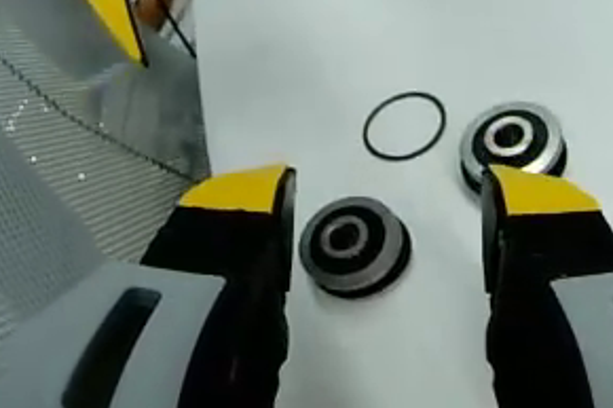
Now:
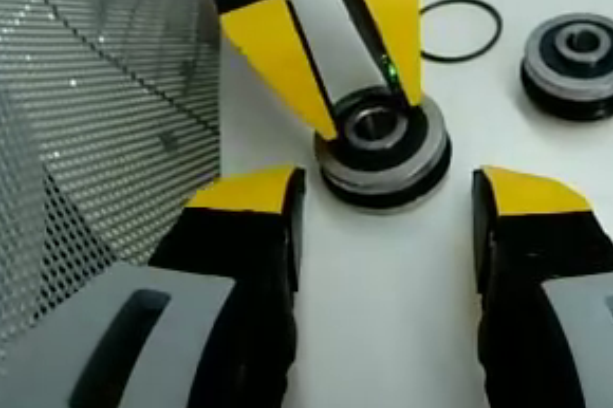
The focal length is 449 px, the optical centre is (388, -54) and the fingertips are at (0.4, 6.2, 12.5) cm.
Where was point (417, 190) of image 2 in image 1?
[384, 282]
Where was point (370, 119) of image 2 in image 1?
[338, 231]
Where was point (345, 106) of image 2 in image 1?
[318, 221]
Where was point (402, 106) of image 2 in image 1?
[363, 215]
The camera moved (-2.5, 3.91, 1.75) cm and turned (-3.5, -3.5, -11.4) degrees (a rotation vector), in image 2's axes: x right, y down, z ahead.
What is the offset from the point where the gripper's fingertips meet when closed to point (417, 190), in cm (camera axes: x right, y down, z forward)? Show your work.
Same point in image 1: (384, 282)
Lens distortion: too large to triangulate
Estimated depth ≈ 11.8 cm
Right of the camera ≈ 0.9 cm
Down from the camera ≈ 7.2 cm
From the fingertips = (right, down, depth) - fingertips = (0.9, 7.2, 11.8) - (0.4, 6.2, 12.5) = (0.5, 1.0, -0.7) cm
Between the fingers? maybe
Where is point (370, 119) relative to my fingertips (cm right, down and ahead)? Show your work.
Same point in image 1: (338, 231)
Lens distortion: too large to triangulate
Estimated depth ≈ 13.2 cm
Right of the camera ≈ -0.5 cm
Down from the camera ≈ 5.4 cm
From the fingertips = (right, down, depth) - fingertips = (-0.5, 5.4, 13.2) - (0.4, 6.2, 12.5) = (-0.9, -0.8, 0.7) cm
Between the fingers? maybe
